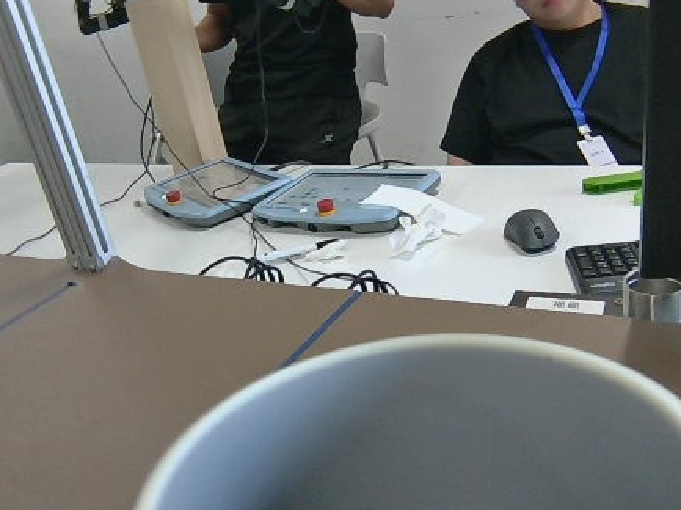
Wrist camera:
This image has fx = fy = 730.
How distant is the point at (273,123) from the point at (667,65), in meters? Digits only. 1.381
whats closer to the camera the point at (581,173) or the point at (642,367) point at (642,367)
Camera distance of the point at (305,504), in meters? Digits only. 0.126
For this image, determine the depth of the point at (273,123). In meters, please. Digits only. 1.866
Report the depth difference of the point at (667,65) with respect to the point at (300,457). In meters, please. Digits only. 0.442
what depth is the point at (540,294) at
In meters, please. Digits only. 0.795
